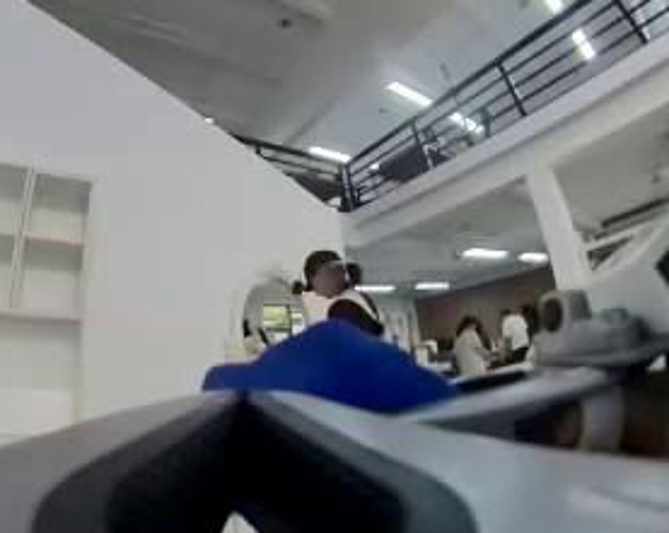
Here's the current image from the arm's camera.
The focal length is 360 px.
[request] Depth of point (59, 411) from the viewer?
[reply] Approx. 123 centimeters.
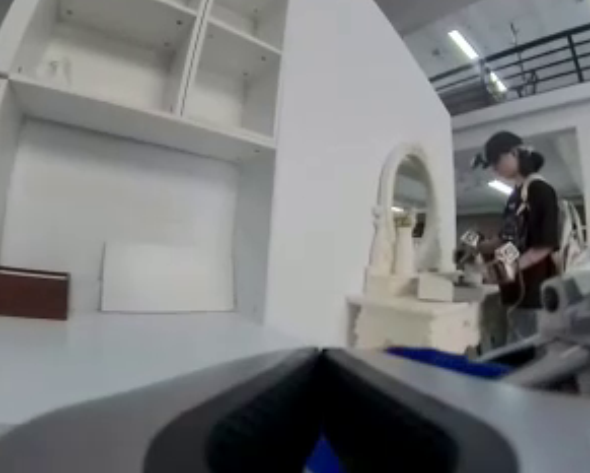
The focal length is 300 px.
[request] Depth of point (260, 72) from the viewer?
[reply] Approx. 96 centimeters.
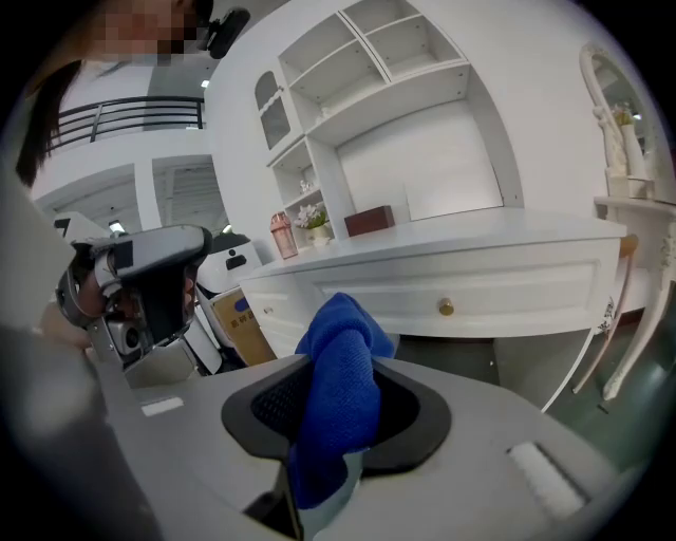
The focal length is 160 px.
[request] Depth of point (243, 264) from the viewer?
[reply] Approx. 115 centimeters.
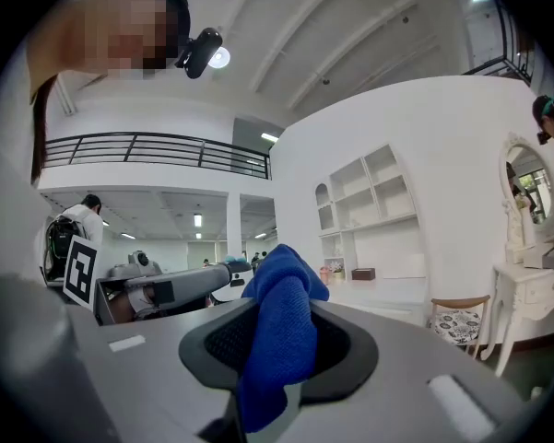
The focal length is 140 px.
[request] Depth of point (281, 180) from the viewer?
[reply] Approx. 276 centimeters.
